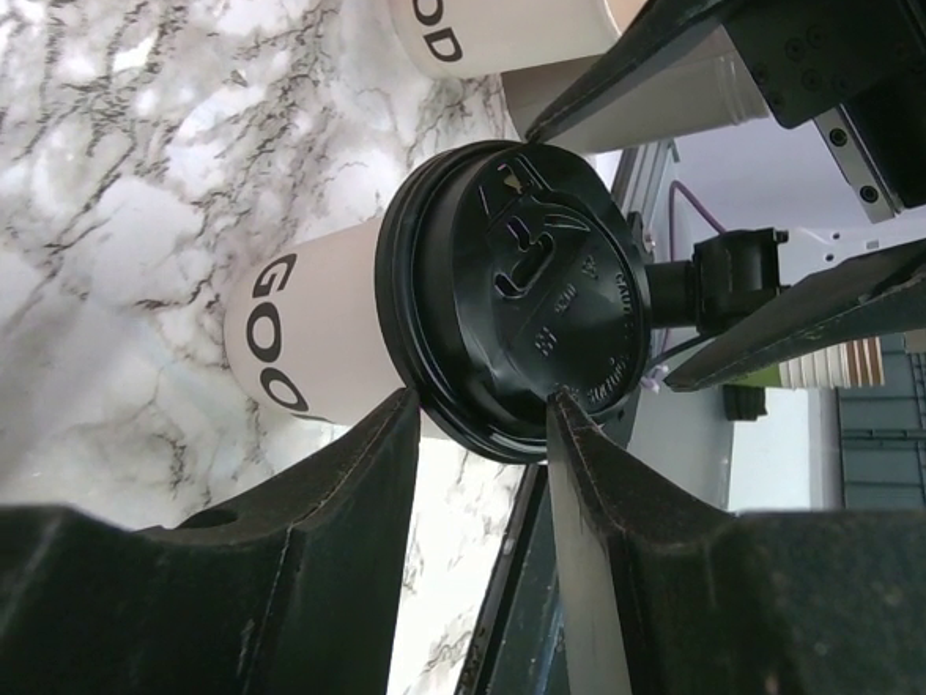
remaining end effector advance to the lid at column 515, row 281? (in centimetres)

About 2.8 cm.

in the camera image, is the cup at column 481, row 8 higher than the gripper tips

Yes.

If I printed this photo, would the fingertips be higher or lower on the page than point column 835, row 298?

Lower.

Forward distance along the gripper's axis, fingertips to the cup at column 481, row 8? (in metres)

About 0.216 m.

